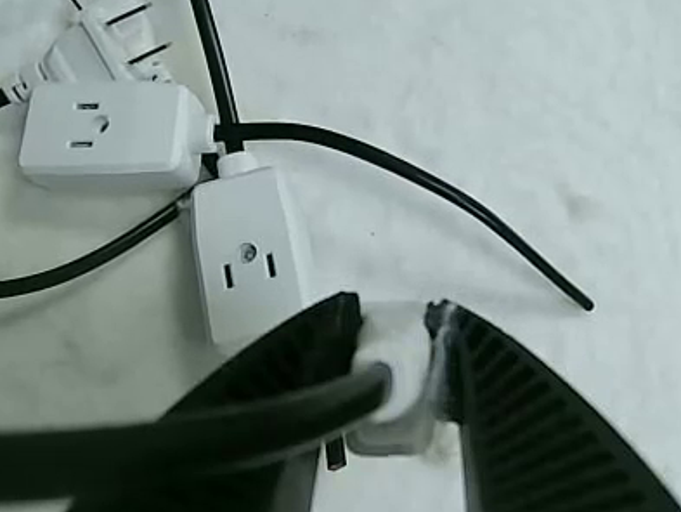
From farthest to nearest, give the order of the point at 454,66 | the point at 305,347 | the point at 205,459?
the point at 454,66
the point at 305,347
the point at 205,459

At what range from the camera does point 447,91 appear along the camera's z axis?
251mm

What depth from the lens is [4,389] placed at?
0.235 m

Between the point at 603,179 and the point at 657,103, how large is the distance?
0.033m

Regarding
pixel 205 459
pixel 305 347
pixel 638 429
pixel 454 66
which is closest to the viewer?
pixel 205 459

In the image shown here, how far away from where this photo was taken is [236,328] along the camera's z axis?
0.699 ft

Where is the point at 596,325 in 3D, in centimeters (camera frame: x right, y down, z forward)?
(7.4, 2.0, 22.5)

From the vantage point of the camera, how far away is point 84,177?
0.773 feet

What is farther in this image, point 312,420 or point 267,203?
point 267,203

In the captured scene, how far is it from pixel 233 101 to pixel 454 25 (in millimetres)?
78

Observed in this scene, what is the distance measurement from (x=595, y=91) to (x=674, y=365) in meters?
0.089

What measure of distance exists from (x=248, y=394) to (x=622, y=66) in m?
0.188

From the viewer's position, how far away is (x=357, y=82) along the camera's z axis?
255mm

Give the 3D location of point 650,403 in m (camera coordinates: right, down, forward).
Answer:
(0.086, 0.041, 0.217)

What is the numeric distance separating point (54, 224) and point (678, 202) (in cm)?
19.0

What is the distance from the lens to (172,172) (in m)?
0.232

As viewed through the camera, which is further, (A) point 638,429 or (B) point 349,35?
(B) point 349,35

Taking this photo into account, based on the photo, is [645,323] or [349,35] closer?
[645,323]

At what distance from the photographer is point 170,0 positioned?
0.269 m

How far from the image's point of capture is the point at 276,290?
0.701ft

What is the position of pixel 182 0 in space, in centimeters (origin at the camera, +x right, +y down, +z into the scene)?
(-5.3, -8.7, 26.9)

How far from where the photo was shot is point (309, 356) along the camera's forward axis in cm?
12.3
